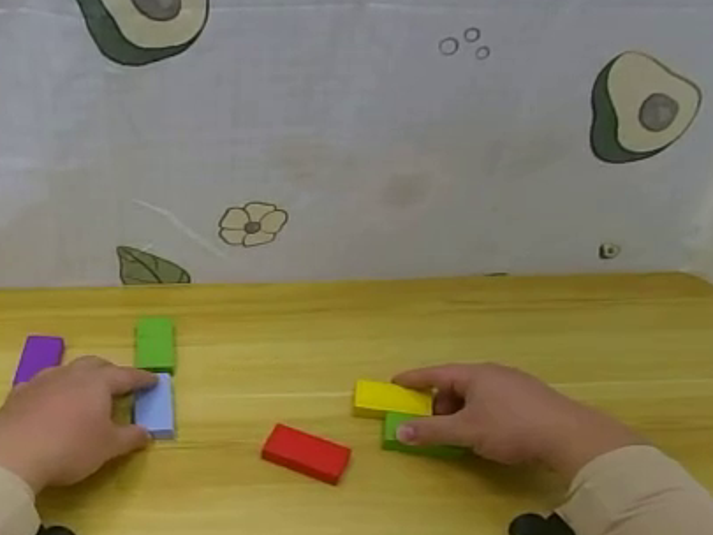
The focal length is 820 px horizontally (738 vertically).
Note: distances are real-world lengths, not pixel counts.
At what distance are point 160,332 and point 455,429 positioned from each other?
0.818 ft

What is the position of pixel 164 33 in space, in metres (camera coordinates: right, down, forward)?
(-0.124, -0.165, 0.538)

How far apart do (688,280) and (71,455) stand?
0.573 metres

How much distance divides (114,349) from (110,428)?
5.51 inches

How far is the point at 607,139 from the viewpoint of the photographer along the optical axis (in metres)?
0.679

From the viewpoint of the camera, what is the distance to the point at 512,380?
22.71 inches

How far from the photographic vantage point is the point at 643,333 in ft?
2.433

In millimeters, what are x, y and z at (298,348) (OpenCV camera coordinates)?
(-47, 73, 668)

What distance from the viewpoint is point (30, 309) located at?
660 mm

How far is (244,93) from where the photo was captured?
59.3 cm

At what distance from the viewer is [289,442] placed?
584mm

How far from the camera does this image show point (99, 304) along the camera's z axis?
0.674 metres

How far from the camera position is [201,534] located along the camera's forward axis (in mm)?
533

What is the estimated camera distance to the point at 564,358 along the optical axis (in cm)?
71.1

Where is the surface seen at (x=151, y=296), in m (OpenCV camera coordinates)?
(-0.177, 0.027, 0.693)
